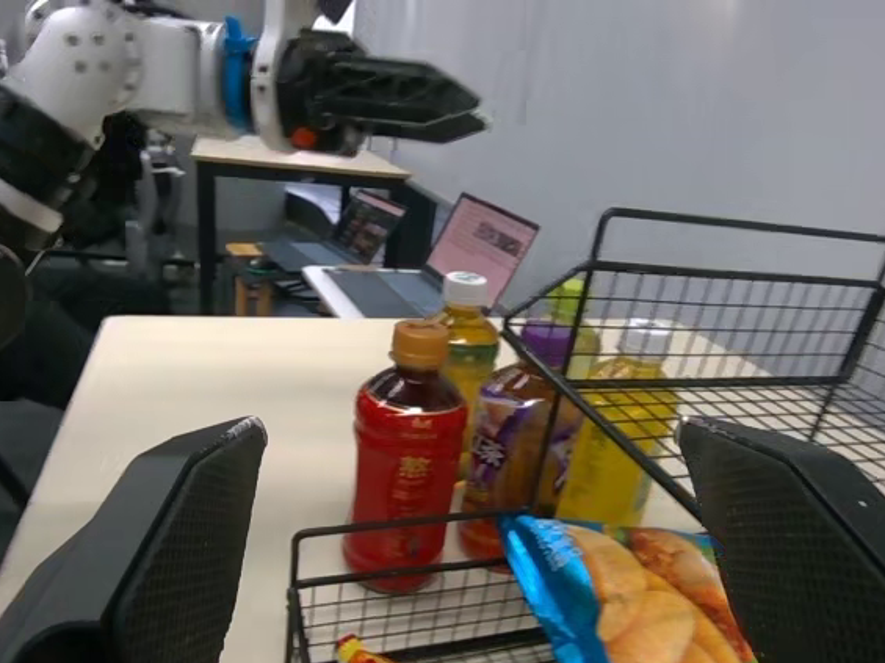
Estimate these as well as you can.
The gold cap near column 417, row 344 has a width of 28 millimeters.
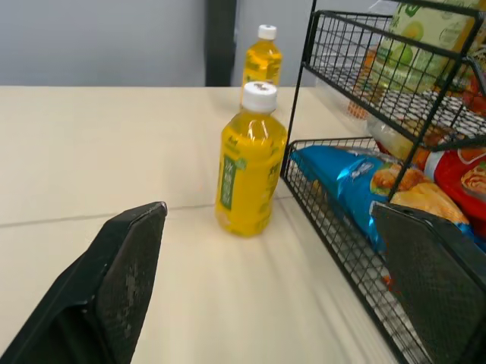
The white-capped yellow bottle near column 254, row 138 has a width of 58 millimeters.
